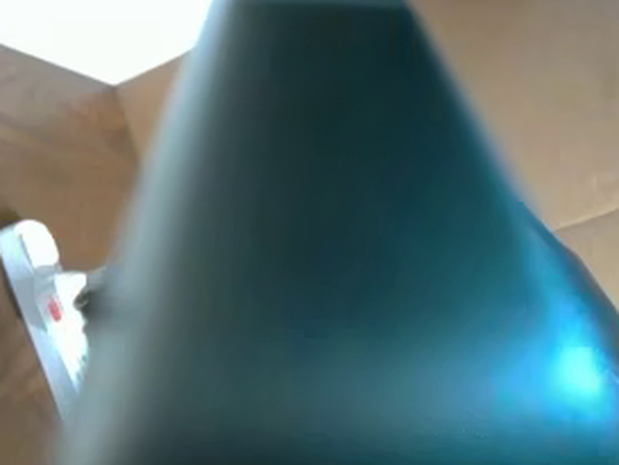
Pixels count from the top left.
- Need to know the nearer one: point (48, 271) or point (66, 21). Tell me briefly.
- Between point (66, 21) and point (48, 271), the nearer to the camera turns out to be point (48, 271).
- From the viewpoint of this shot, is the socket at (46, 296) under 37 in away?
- Yep.
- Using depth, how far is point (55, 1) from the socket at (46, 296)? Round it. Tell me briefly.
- The direct distance between point (55, 1) and the socket at (46, 296) works out to 13 in.
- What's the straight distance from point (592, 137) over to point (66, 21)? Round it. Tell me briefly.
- The vector from point (592, 137) to point (66, 21) has a length of 25 in.
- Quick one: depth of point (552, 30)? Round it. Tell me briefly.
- Point (552, 30) lies at roughly 38 in from the camera.
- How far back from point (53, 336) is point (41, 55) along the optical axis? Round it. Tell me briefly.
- Relative to point (53, 336), point (41, 55) is further back by 9 in.
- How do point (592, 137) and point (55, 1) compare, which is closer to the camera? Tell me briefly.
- Comparing point (592, 137) and point (55, 1), the smaller distance from the camera belongs to point (55, 1).
